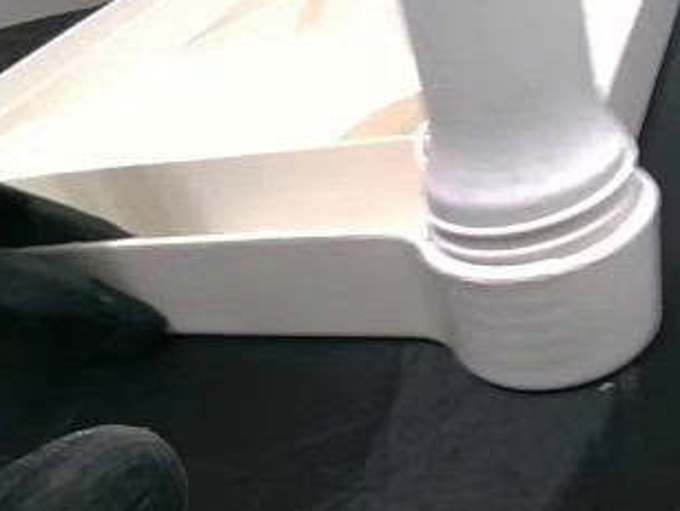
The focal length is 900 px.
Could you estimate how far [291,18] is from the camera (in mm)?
468

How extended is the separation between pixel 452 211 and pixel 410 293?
36 mm

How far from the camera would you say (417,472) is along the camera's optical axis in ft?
0.607

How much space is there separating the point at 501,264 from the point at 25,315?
0.465 ft

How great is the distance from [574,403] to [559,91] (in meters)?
0.064

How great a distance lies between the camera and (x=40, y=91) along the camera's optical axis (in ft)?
1.441

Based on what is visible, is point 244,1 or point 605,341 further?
point 244,1

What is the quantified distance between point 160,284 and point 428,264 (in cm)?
8.9

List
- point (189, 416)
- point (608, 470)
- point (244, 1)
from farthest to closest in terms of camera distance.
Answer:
point (244, 1) → point (189, 416) → point (608, 470)

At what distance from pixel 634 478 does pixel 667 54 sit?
204 millimetres

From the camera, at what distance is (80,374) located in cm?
26.3

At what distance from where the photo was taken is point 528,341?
19.0cm

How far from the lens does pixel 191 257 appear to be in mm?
242

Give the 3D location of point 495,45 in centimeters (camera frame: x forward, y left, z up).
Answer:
(17.0, -2.9, 3.8)

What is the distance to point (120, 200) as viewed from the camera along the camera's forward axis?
30.5 centimetres

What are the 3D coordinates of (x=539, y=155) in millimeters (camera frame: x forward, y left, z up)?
(180, -40, 19)

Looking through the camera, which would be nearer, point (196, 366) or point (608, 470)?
point (608, 470)

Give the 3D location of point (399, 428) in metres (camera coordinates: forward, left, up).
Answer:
(0.199, -0.014, -0.039)

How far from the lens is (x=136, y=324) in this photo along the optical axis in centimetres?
25.9

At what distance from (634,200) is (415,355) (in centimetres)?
6.5

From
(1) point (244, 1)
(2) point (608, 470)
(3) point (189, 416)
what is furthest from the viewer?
(1) point (244, 1)

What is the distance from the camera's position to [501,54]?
0.562 ft

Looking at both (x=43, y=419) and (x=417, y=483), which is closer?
(x=417, y=483)
